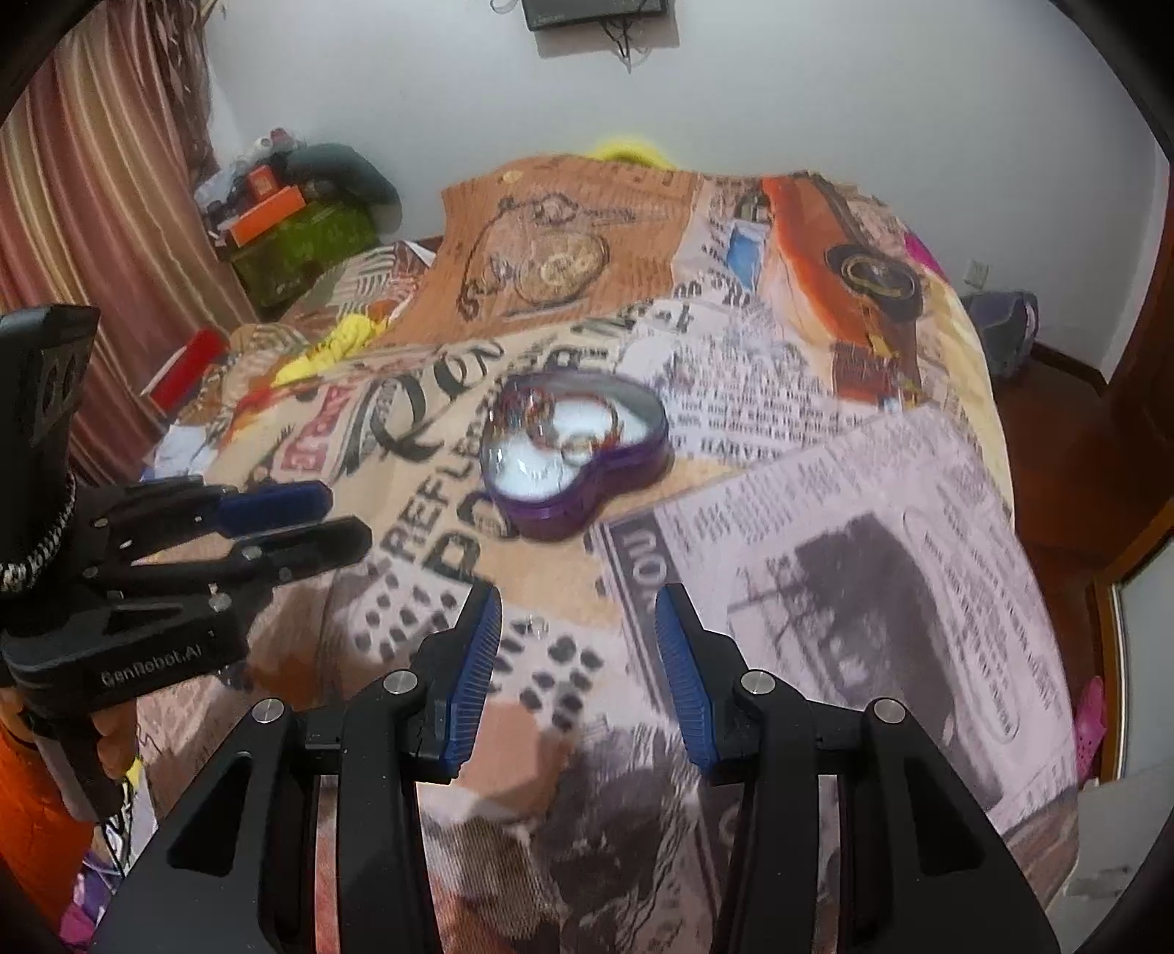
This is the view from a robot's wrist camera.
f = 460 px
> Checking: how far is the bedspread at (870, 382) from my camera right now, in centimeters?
26.0 cm.
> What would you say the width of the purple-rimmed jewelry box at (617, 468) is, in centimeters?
9.6 cm.
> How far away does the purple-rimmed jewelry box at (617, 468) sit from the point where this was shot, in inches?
8.9 in.
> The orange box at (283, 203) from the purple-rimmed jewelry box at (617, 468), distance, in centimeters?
158.7 cm.
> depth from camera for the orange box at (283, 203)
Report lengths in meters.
1.065 m.
